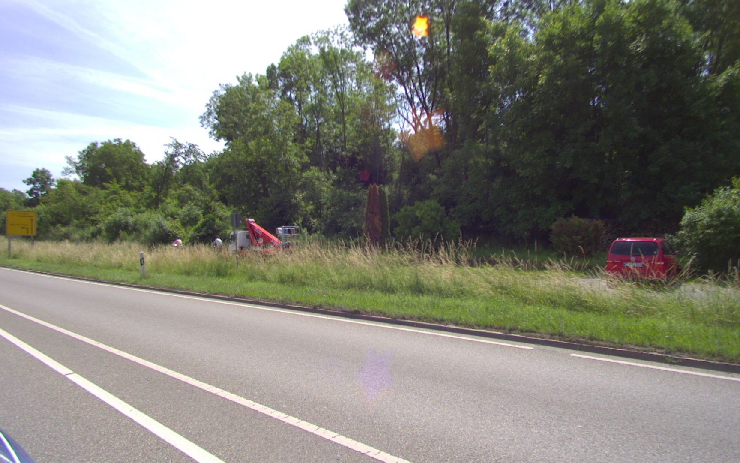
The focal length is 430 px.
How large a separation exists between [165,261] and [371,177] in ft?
125

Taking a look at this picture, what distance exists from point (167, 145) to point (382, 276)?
63874mm

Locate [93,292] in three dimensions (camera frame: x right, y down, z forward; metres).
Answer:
(-8.70, 1.86, 12.99)

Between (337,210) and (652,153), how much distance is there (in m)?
24.9

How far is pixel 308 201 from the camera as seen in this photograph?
49.2 m

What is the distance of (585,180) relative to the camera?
27.3 metres

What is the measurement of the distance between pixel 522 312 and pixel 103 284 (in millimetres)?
15273

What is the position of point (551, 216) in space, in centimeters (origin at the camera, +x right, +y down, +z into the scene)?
(1104, -88, 2675)

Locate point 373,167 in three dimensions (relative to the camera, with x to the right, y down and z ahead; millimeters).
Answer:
(373, -7549, 51950)

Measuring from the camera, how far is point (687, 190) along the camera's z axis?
23.0m

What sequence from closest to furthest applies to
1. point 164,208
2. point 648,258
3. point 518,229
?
point 648,258 < point 518,229 < point 164,208

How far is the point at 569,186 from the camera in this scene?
2860 cm

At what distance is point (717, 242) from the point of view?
52.1ft

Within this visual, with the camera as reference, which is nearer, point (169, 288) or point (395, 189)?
point (169, 288)

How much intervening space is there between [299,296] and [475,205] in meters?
22.9

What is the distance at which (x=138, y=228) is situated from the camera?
4408 cm

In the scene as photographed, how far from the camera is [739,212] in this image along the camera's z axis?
15.2m

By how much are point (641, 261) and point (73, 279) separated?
22.0m

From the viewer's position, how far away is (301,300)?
375 inches

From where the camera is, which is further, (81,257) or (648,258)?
(81,257)

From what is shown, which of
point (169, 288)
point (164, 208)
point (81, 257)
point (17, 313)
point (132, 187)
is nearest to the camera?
point (17, 313)

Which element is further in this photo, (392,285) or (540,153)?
(540,153)

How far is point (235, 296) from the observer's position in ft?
35.1
